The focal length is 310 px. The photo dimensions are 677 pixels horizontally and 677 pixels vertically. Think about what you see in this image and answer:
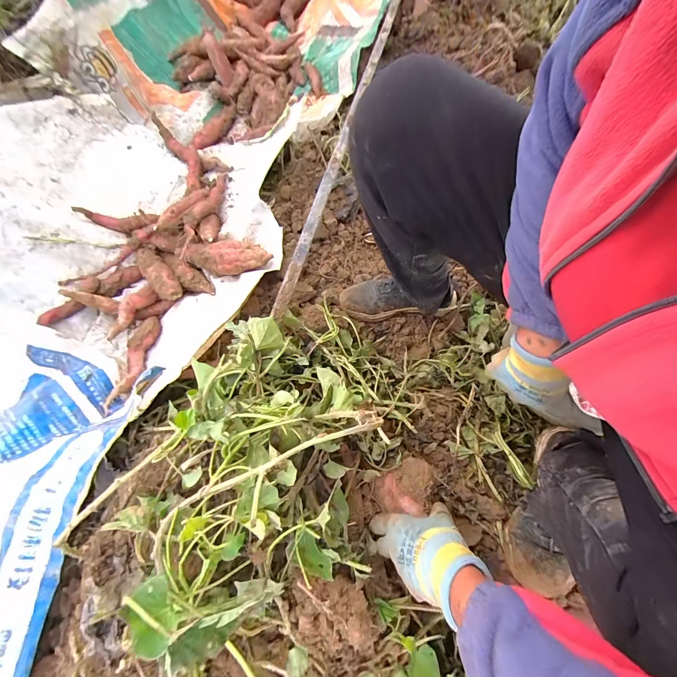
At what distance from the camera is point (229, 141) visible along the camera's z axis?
1.044 metres

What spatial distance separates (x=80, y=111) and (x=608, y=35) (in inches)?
49.29

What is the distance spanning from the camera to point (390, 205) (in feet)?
1.246

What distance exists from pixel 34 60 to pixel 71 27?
0.461 ft

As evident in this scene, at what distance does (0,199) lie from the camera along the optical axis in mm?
711

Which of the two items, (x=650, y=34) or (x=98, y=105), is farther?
(x=98, y=105)

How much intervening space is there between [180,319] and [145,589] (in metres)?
0.611

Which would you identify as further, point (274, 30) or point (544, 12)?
point (274, 30)

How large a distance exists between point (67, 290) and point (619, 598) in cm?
106.3

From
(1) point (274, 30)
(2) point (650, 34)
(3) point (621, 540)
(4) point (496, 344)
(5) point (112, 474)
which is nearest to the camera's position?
(2) point (650, 34)

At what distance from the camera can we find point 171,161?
3.274 feet

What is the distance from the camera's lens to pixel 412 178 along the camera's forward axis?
0.357 m

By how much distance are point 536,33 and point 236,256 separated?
1.230 m

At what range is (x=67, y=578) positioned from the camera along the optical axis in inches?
19.50

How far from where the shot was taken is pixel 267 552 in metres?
0.347

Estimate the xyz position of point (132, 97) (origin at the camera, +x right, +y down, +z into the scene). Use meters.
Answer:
(-0.717, -0.839, 1.071)

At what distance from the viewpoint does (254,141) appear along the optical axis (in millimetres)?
947

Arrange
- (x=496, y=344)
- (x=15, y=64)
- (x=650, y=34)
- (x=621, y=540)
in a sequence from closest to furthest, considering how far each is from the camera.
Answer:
(x=650, y=34) → (x=621, y=540) → (x=496, y=344) → (x=15, y=64)

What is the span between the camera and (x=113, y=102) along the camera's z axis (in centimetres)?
98.4

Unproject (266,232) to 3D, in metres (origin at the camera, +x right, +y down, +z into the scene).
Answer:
(-0.175, -0.258, 0.749)

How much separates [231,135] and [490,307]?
39.25 inches

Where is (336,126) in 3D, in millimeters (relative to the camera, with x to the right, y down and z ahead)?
(-5, -647, 939)

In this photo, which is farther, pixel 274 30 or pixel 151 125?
pixel 274 30
